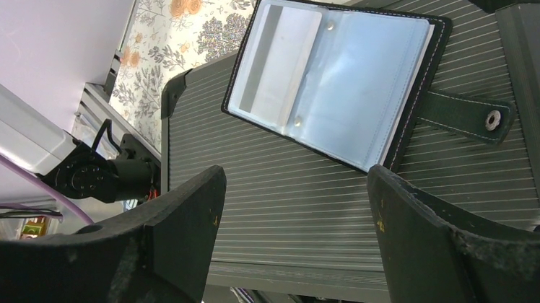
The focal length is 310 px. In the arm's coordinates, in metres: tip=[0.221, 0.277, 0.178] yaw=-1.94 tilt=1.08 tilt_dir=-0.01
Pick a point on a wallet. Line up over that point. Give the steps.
Wallet: at (336, 66)
Where the gripper would land: (350, 169)
Error right in the picture ≈ -0.007 m
Error up in the picture ≈ 0.069 m
Picture right, in the arm's axes = (cos(yaw), sin(yaw)) = (cos(-1.94), sin(-1.94)) = (-0.361, -0.933)
Picture up, in the arm's axes = (-sin(yaw), cos(yaw)) = (0.933, -0.361)
Move = error right * picture right + error up * picture up = -0.007 * (-0.361, -0.933) + 0.069 * (0.933, -0.361) = (0.067, -0.018) m
Goal = tip + move = (0.221, 0.277) + (0.067, -0.018) = (0.288, 0.259) m
Length of the move = sqrt(0.067^2 + (-0.018)^2) = 0.069 m
Lined up already (within 0.02 m)? 0.069 >= 0.02, so no
